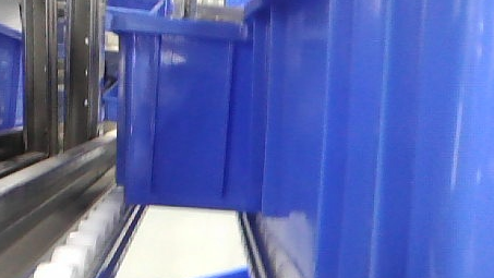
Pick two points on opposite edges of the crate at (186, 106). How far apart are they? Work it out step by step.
True size ≈ 17.4 cm
Opposite edges: (184, 20), (190, 206)
Size in pixels = sqrt((190 - 184)^2 + (206 - 20)^2) = 186 px
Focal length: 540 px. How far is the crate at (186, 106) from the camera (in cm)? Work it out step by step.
Depth = focal length * true size / size in pixels = 540 * 17.4 / 186 = 50.5 cm
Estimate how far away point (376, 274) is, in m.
0.202
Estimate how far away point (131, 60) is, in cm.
49.8
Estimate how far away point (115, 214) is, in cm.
48.4
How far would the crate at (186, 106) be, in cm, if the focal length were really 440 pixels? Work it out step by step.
Depth = focal length * true size / size in pixels = 440 * 17.4 / 186 = 41.2 cm
